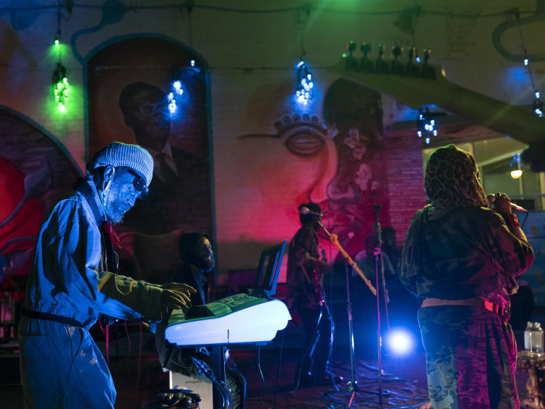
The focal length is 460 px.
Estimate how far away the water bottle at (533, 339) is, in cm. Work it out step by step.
Edges: (534, 321), (534, 352)
Real size: about 32.5 cm
Apparent size = 352 - 321 = 31 px
Depth = focal length * real size / apparent size = 460 * 32.5 / 31 = 482.3 cm
